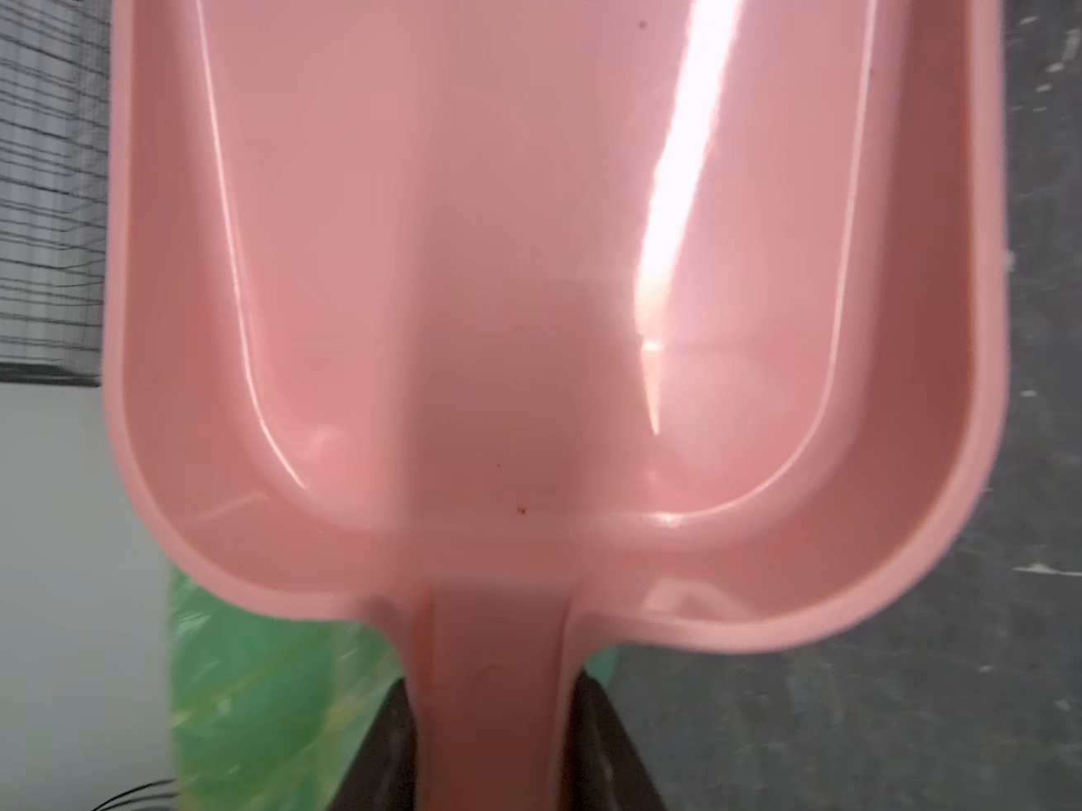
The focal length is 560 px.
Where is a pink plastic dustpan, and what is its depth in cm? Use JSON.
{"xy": [555, 313], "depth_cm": 10.7}
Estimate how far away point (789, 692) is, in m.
0.353
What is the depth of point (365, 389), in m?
0.115
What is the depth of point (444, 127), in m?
0.108
